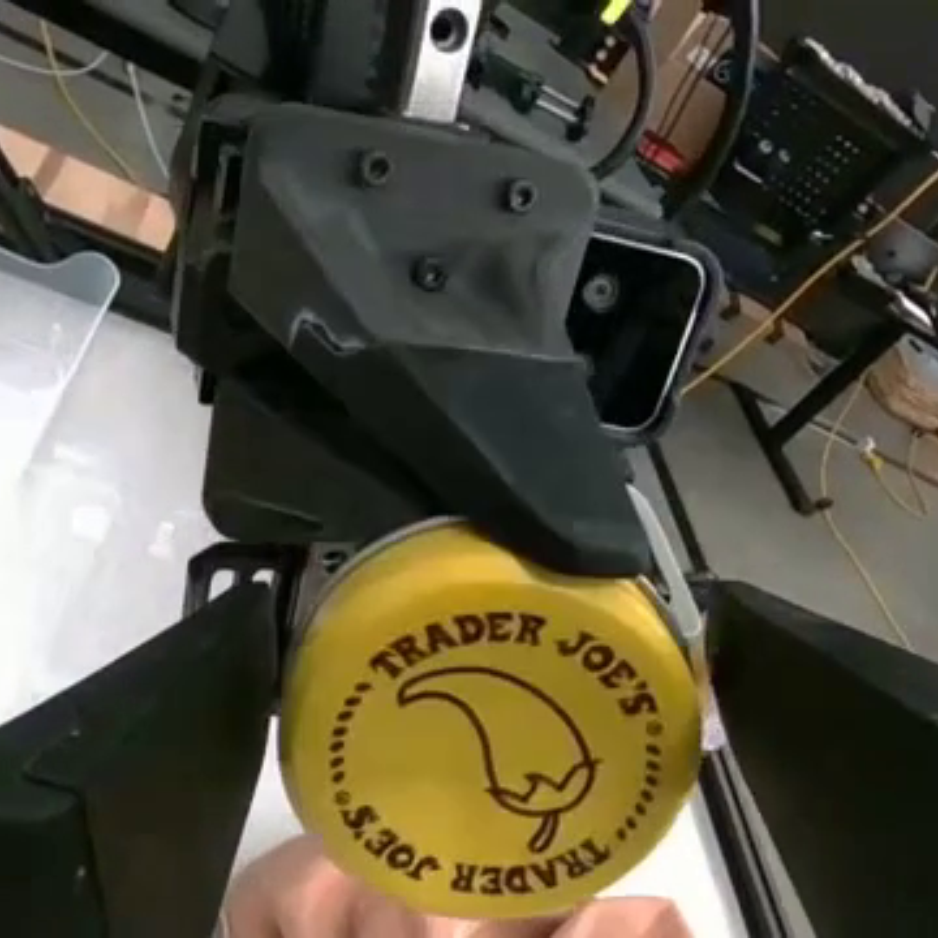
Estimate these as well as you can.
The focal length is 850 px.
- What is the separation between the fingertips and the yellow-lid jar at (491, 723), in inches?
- about 0.7 in
